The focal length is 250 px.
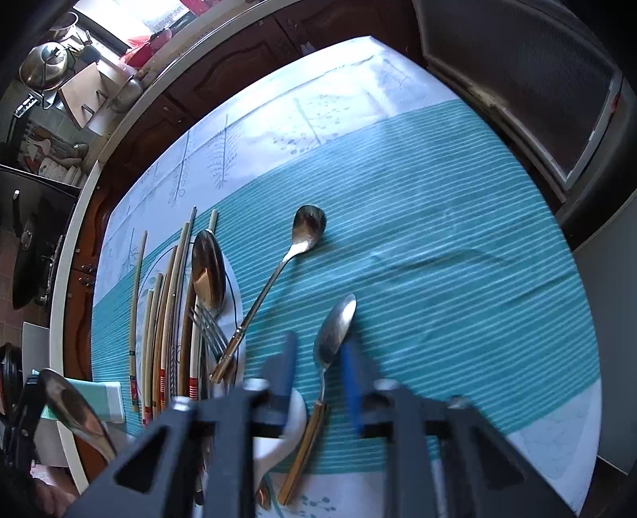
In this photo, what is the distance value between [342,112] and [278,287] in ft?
0.555

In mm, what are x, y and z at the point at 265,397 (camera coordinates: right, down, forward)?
(-18, 43, 76)

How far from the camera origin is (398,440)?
0.174 ft

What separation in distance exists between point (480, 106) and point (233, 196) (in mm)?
595

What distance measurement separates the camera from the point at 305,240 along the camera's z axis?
15.7 centimetres

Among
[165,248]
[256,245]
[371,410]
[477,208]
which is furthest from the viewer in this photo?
[165,248]

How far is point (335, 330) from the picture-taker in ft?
0.389

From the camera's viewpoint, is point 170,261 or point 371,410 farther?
point 170,261

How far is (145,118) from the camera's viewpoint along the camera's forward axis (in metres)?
0.494

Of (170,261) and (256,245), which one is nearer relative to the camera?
(256,245)

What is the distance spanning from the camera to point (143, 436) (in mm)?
46

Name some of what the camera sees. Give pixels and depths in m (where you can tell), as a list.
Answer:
- wooden-handled spoon (335, 331): 0.118 m
- big spoon (209, 271): 0.166 m
- white ceramic spoon (295, 414)
- long metal spoon (279, 271): 0.161 m
- fork (204, 325): 0.173 m

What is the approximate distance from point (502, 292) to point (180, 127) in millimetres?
856

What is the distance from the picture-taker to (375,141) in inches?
6.61

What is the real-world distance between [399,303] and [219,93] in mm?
757

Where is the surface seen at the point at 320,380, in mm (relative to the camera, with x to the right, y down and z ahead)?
(1, 61, 132)

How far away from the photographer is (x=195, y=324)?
0.180 m

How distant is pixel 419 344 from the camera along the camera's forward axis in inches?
4.66
